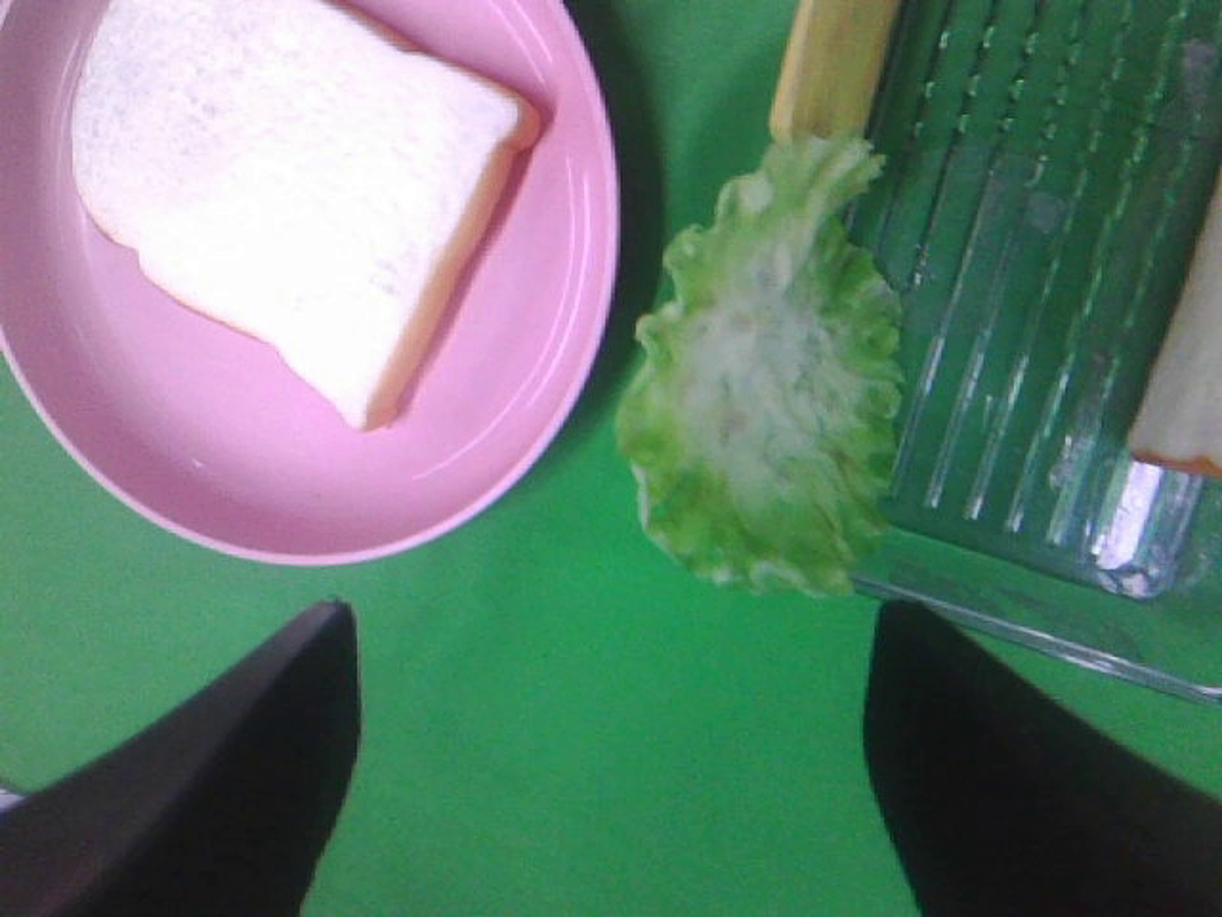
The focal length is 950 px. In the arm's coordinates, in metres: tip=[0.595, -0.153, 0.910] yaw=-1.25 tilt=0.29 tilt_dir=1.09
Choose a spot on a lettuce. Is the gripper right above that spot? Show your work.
Lettuce: pixel (760, 400)
Going straight down, the gripper lands at: (680, 517)
Gap right in the image ≈ 0.015 m
Gap up in the image ≈ 0.020 m
Image right, in the arm's axes = (cos(yaw), sin(yaw)) = (cos(-1.25), sin(-1.25)) = (0.315, -0.949)
Image up, in the arm's axes = (-sin(yaw), cos(yaw)) = (0.949, 0.315)
Move = gap right × image right + gap up × image up = 0.015 × (0.315, -0.949) + 0.020 × (0.949, 0.315) = (0.024, -0.008) m
Target = tip + move = (0.595, -0.153) + (0.024, -0.008) = (0.619, -0.161) m
Distance to move = √(0.024² + (-0.008)²) = 0.025 m
Lined up (within 0.02 m)? 0.025 ≥ 0.02, so no
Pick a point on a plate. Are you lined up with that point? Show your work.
Plate: pixel (176, 409)
Going straight down, the gripper lands at: (680, 517)
Gap right in the image ≈ -0.173 m
Gap up in the image ≈ 0.004 m
Image right, in the arm's axes = (cos(yaw), sin(yaw)) = (cos(-1.25), sin(-1.25)) = (0.315, -0.949)
Image up, in the arm's axes = (-sin(yaw), cos(yaw)) = (0.949, 0.315)
Move = gap right × image right + gap up × image up = -0.173 × (0.315, -0.949) + 0.004 × (0.949, 0.315) = (-0.051, 0.165) m
Target = tip + move = (0.595, -0.153) + (-0.051, 0.165) = (0.544, 0.012) m
Distance to move = √((-0.051)² + 0.165²) = 0.173 m
Lined up (within 0.02 m)? 0.173 ≥ 0.02, so no
